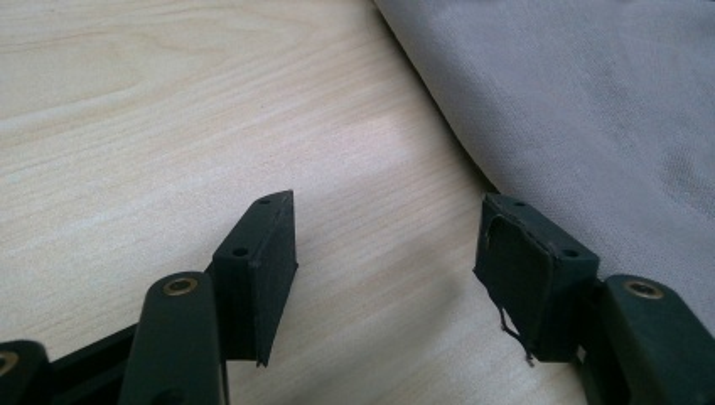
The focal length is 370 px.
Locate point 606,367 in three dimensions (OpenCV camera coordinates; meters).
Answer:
(0.043, 0.029, 0.063)

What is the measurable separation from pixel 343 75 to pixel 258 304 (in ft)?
0.331

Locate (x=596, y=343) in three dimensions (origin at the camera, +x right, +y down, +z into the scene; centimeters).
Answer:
(4.3, 2.6, 6.6)

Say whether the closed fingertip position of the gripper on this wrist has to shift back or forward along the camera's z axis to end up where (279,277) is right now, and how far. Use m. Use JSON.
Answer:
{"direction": "back", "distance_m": 0.035}

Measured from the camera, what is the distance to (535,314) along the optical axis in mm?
73

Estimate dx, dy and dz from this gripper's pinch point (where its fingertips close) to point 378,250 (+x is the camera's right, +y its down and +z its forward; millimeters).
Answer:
(-3, 7, 0)

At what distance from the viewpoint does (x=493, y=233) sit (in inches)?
3.47

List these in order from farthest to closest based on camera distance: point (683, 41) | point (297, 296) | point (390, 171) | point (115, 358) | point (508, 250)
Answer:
point (683, 41), point (390, 171), point (297, 296), point (508, 250), point (115, 358)

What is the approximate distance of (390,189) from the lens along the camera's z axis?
0.405 ft

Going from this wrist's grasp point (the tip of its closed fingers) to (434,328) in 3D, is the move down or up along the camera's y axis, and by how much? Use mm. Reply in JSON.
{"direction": "down", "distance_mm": 29}

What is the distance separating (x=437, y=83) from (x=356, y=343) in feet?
0.306

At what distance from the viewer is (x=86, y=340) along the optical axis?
0.092m

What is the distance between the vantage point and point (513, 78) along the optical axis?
0.409 feet

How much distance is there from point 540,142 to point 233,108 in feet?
0.333

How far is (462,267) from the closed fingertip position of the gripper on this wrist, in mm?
27

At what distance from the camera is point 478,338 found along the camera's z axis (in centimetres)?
10.7

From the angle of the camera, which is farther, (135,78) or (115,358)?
(135,78)

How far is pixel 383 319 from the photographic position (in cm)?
10.5

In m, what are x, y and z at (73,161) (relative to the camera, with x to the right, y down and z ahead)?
(-0.087, -0.013, 0.111)

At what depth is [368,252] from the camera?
0.371 ft

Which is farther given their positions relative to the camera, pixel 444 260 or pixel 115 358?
pixel 444 260

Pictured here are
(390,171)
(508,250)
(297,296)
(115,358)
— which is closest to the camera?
(115,358)

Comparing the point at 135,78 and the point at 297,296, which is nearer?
the point at 297,296

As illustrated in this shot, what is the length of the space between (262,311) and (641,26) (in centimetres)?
21.5

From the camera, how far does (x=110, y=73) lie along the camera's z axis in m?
0.126

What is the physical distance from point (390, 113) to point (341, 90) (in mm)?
20

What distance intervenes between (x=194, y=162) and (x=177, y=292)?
65 mm
